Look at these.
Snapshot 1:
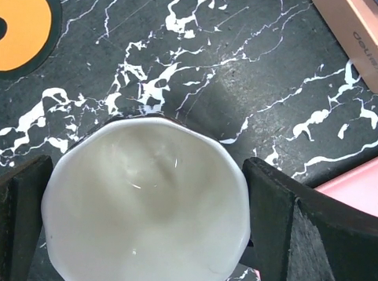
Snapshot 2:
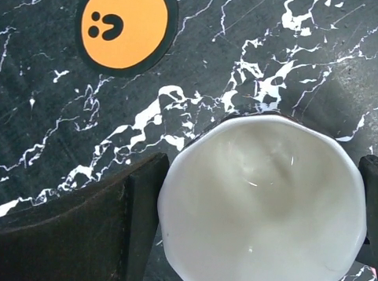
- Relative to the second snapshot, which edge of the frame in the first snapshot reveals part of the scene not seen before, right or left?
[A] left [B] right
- [B]
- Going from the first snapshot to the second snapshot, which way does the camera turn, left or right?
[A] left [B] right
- [A]
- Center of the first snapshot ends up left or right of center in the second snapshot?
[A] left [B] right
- [B]
